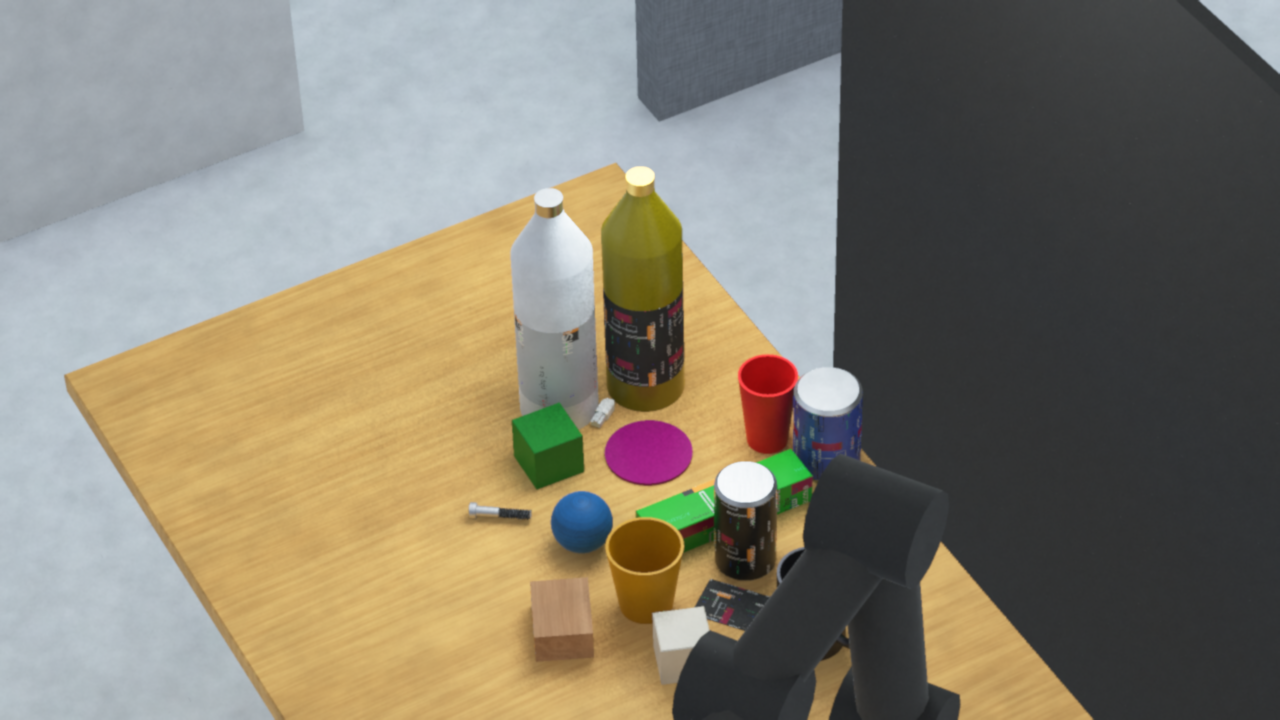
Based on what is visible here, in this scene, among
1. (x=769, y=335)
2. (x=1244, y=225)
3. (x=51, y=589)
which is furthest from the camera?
(x=769, y=335)

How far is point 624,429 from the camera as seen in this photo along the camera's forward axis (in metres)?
3.82

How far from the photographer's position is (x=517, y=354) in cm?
378.4

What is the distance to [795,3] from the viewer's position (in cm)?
559.5

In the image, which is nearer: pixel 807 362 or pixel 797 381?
pixel 797 381

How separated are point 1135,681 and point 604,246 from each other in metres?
0.93

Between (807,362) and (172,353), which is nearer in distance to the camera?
(172,353)

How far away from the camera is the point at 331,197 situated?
216.38 inches

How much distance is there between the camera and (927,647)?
359.2cm

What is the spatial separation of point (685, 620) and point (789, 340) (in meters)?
1.72

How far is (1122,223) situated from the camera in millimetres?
3770

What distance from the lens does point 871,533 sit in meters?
3.03

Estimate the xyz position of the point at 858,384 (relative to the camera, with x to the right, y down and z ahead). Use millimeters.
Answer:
(235, 26, 3716)

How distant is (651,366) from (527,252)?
0.735 feet

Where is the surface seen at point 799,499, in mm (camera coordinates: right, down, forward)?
(172, 151, 3732)

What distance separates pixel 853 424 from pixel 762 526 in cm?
18.1

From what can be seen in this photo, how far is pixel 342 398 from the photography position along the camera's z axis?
3.87 metres
